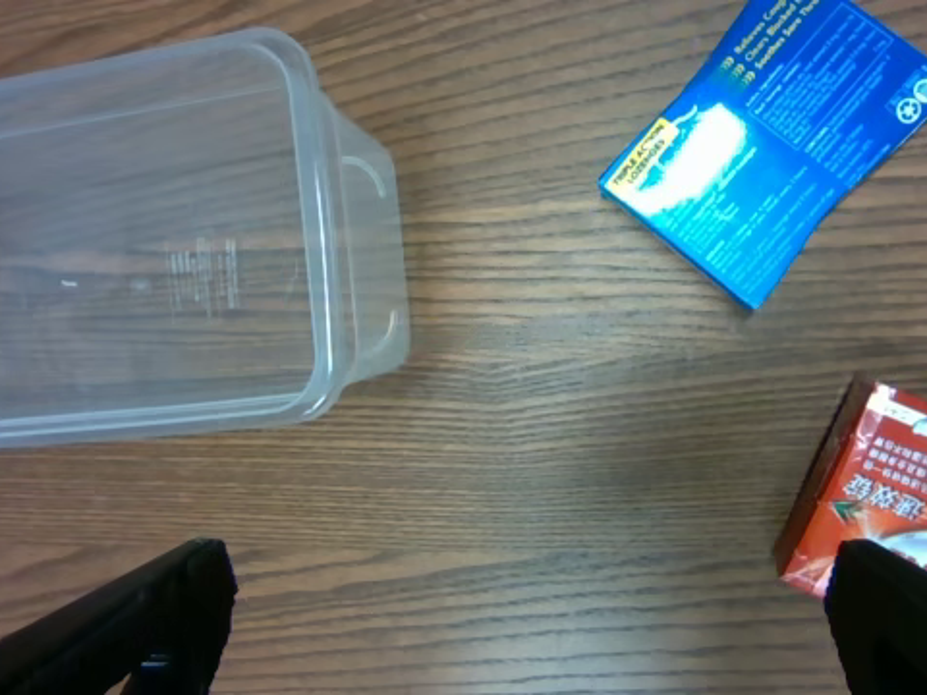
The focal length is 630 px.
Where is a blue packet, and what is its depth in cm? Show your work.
Location: (781, 134)
Edge pixels: (702, 68), (848, 192)
Apparent size = √((848 - 702)² + (192 - 68)²) = 192 px
Actual size ≈ 7.3 cm
Distance = focal length · actual size / apparent size = 630 · 7.3 / 192 = 24.0 cm
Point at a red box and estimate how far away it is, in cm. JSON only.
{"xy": [924, 512], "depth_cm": 22.9}
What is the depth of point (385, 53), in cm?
30.1
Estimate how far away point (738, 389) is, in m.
0.274
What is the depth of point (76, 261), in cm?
34.0
